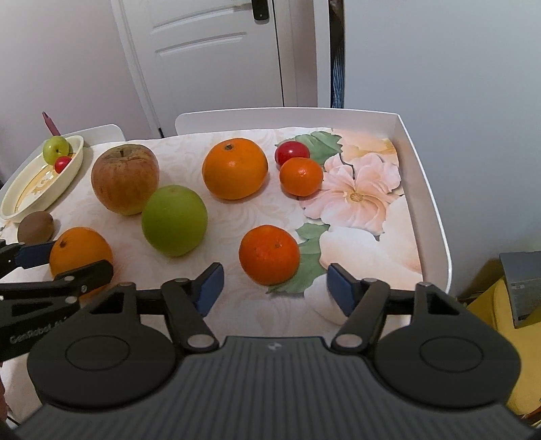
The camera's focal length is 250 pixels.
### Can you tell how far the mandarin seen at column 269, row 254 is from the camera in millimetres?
roughly 154mm

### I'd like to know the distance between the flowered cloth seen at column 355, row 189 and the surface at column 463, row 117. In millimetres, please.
roughly 251mm

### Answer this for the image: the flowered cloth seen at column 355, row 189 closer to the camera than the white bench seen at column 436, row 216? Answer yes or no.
no

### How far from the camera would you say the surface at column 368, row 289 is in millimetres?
roughly 88mm

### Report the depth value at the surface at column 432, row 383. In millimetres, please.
roughly 36mm

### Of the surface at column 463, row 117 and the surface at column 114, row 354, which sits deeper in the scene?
the surface at column 463, row 117

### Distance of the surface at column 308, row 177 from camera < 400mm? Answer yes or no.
yes

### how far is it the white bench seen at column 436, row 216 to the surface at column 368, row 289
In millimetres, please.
roughly 94mm

